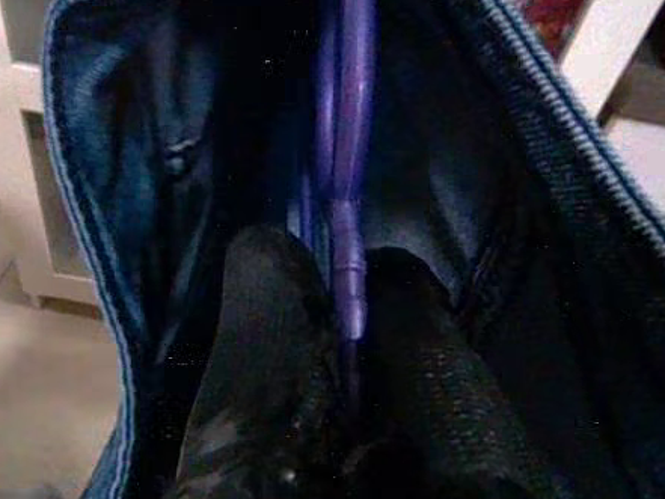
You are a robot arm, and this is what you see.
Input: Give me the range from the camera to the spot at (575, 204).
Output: The camera is 7.9cm from the spot at (575, 204).
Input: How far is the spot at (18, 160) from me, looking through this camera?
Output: 78.9cm or so.
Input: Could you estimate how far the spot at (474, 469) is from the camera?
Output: Roughly 5.7cm from the viewpoint.
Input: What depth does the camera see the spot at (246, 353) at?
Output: Depth: 6.5cm.
